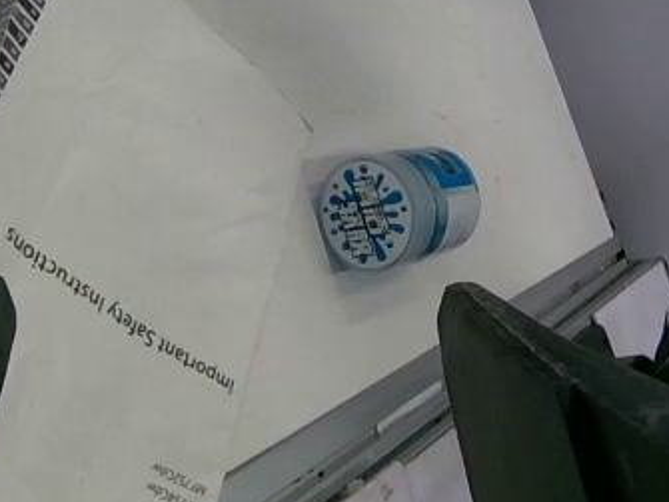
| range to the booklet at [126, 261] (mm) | 324 |
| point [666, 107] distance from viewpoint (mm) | 776 |
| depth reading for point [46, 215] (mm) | 293 |
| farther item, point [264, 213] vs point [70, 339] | point [264, 213] |
